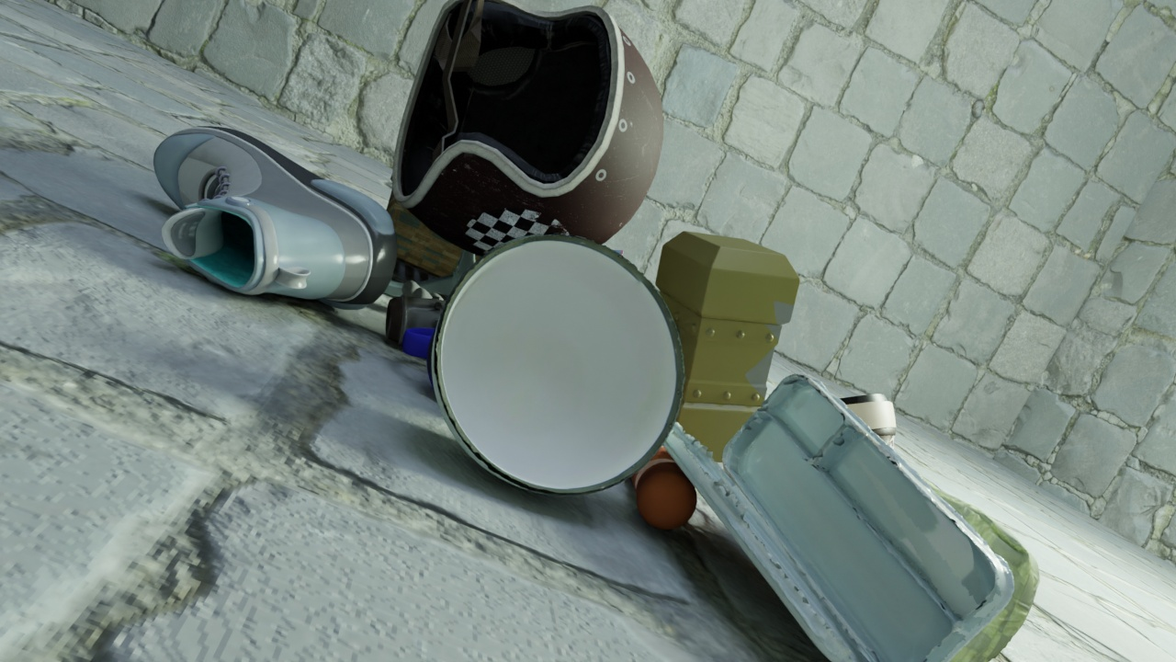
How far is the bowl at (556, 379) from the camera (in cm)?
51.3
